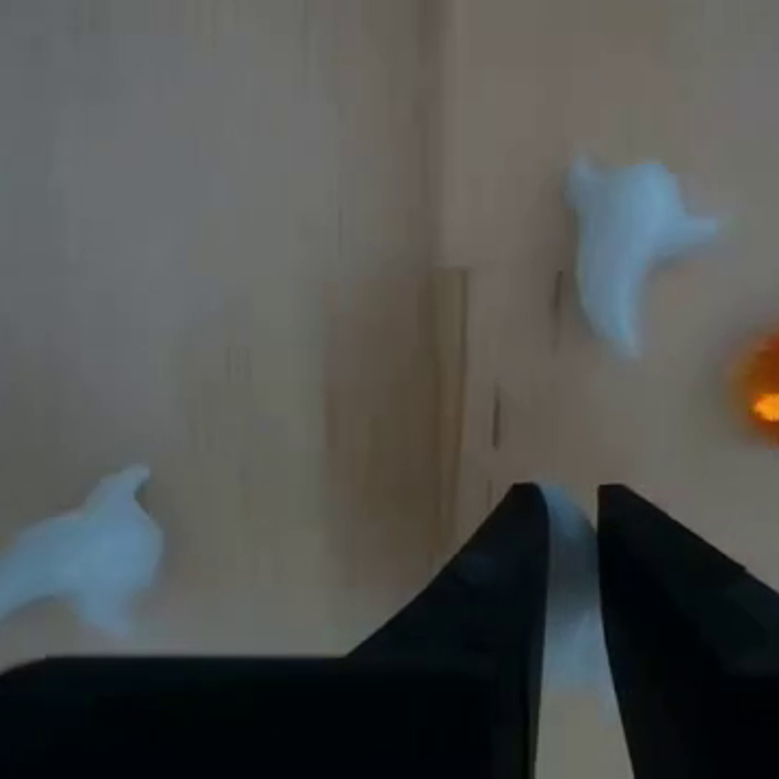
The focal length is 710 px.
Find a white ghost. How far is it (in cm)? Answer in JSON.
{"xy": [641, 230], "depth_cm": 11.2}
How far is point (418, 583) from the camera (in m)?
0.122
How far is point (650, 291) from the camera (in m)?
0.122
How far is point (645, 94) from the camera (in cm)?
11.9
